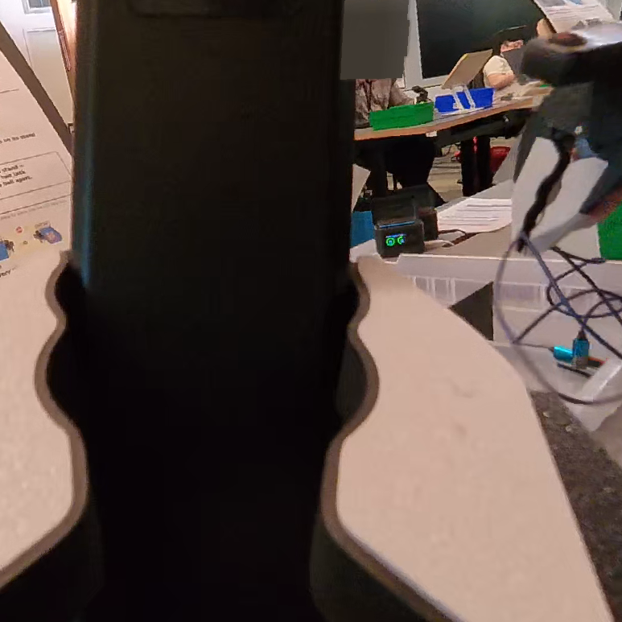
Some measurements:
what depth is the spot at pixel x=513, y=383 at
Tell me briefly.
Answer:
Its depth is about 96 mm.
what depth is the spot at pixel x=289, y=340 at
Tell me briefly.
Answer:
Its depth is about 114 mm.
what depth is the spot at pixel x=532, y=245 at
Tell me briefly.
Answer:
Its depth is about 566 mm.
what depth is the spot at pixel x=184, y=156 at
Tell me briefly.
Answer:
Its depth is about 108 mm.
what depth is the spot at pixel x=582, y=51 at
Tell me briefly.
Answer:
Its depth is about 458 mm.
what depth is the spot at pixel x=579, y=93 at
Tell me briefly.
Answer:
Its depth is about 536 mm.
